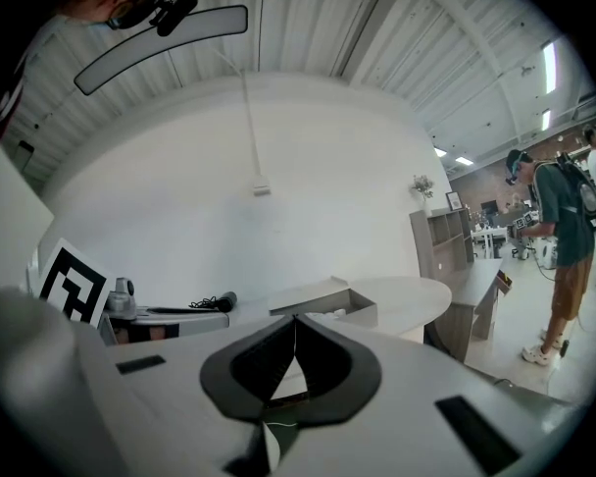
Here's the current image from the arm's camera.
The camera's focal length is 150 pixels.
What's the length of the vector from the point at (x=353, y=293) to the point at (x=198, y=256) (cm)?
approximately 71.9cm
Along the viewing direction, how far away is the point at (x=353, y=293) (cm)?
approximately 39.5cm
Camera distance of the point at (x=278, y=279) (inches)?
approximately 28.8in
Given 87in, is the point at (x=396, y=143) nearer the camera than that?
yes
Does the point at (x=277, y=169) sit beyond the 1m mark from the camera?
no
